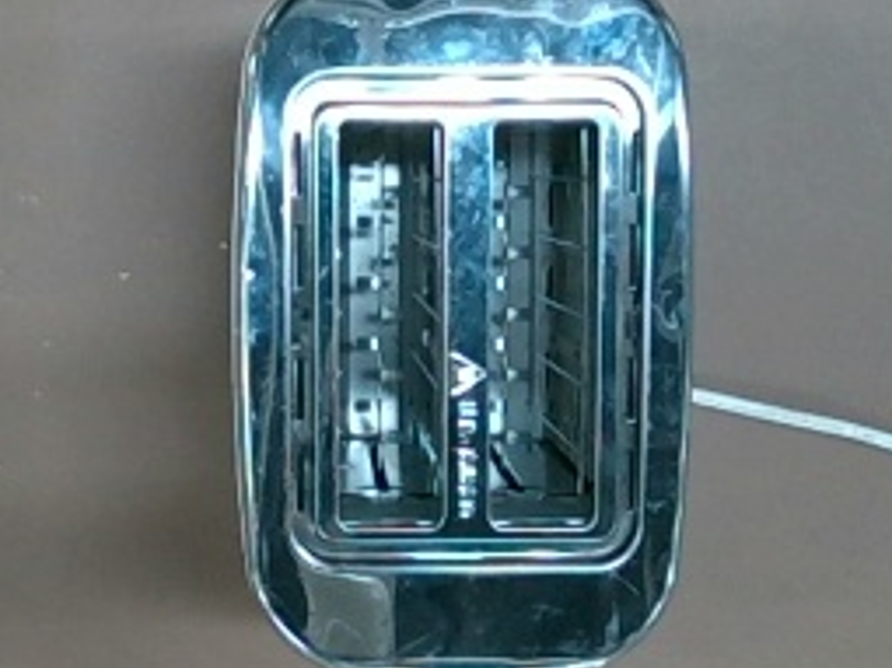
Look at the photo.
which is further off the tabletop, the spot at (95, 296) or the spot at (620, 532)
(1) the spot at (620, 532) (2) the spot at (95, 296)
1
